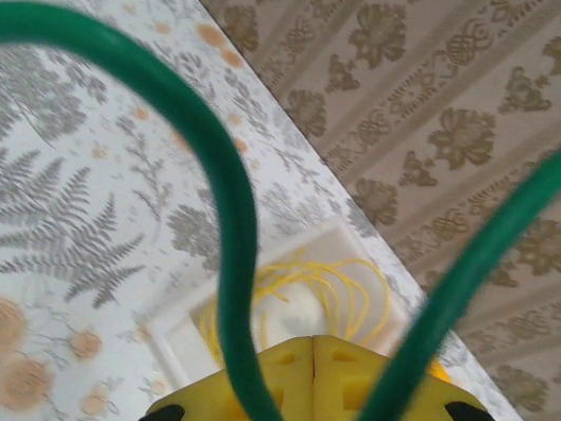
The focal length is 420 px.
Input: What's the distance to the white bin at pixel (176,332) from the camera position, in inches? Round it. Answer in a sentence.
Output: The range from the camera to the white bin at pixel (176,332) is 11 inches.
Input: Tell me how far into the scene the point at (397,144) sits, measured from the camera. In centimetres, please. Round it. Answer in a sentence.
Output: From where the picture was taken, the point at (397,144) is about 46 centimetres away.
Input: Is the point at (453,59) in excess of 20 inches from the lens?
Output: No
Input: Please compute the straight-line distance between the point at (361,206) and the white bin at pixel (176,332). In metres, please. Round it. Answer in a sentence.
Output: The white bin at pixel (176,332) lies at a distance from the point at (361,206) of about 0.31 metres.
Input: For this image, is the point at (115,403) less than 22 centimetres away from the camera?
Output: No
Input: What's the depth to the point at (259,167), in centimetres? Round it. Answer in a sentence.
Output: The camera is separated from the point at (259,167) by 47 centimetres.
